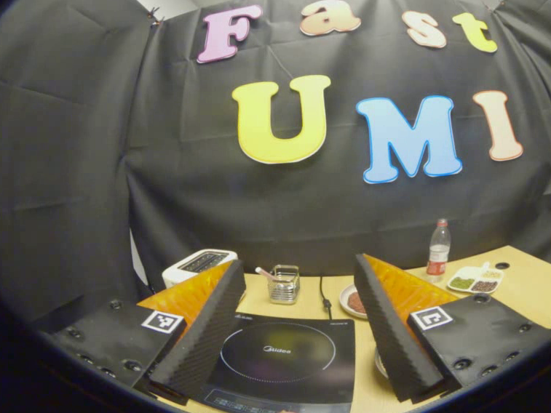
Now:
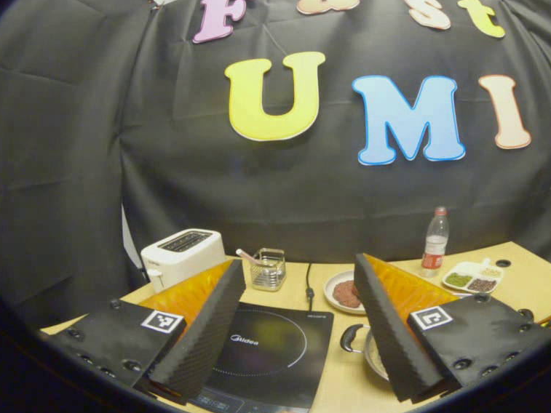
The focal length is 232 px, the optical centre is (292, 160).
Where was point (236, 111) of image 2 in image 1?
[246, 134]
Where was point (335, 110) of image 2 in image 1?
[340, 131]
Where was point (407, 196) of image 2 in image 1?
[410, 210]
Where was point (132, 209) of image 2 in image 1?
[140, 231]
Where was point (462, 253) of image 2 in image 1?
[463, 259]
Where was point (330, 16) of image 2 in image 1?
[333, 37]
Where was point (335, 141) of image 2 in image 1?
[341, 161]
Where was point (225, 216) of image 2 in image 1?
[236, 236]
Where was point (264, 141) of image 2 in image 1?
[274, 164]
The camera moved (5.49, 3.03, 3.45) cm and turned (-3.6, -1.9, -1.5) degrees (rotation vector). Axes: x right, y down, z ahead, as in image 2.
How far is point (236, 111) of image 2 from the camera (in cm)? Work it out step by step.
Match in image 1: (246, 134)
Lens distortion: too large to triangulate
Depth by eye: about 76.3 cm
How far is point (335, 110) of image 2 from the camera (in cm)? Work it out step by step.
Match in image 1: (340, 131)
Lens distortion: too large to triangulate
Depth by eye: about 70.4 cm
